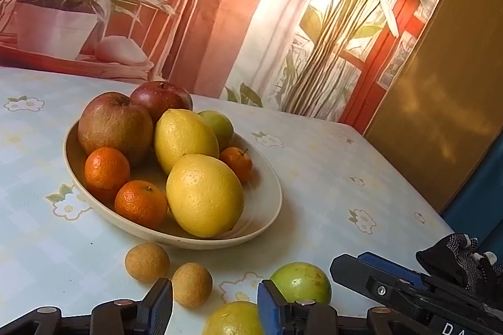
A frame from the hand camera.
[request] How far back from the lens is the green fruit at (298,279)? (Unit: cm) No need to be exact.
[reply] 21 cm.
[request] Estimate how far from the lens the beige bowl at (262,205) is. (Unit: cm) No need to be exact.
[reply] 31 cm.
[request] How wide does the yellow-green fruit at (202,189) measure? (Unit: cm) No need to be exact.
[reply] 5 cm.
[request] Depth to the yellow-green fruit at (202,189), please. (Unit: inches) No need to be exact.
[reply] 9 in.
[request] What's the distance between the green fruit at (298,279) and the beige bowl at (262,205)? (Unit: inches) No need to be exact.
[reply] 4 in.
